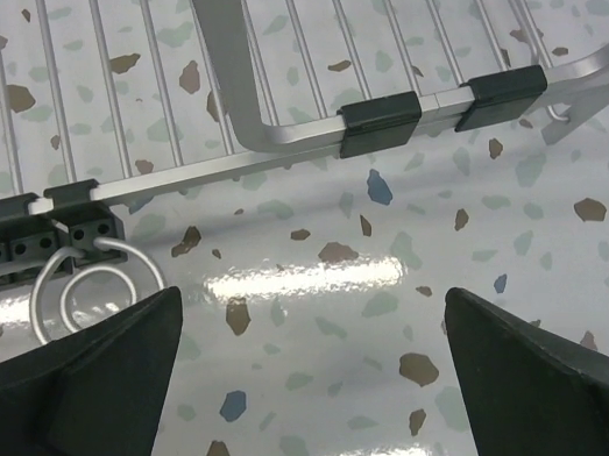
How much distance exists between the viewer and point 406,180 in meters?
0.258

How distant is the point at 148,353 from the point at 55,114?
0.639ft

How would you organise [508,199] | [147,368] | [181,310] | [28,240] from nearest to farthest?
[147,368], [181,310], [28,240], [508,199]

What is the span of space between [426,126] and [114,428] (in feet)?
0.505

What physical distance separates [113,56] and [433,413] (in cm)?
26.6

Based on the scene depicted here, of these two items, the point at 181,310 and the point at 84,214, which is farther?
the point at 84,214

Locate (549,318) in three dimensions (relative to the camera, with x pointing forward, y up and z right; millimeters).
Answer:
(242, -49, 133)

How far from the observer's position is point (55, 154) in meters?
0.255

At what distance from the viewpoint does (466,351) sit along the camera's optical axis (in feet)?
0.410

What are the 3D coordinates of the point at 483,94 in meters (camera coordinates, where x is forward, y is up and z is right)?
(0.177, 0.052, 0.070)

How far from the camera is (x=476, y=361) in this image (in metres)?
0.116

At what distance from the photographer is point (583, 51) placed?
281mm

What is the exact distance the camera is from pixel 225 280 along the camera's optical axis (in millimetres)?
242

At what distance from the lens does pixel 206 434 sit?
8.80 inches

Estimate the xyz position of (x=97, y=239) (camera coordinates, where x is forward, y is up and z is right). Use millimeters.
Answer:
(180, -4, -81)

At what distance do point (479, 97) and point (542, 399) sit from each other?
0.422 ft

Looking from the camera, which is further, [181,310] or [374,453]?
[374,453]

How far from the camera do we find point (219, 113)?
10.38 inches

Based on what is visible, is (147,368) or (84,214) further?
(84,214)

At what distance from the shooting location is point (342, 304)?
0.241 m

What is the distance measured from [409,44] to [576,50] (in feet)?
0.348

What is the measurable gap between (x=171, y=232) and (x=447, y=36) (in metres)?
0.201

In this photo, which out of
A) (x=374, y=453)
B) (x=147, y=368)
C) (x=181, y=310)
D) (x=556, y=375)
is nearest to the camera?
(x=556, y=375)
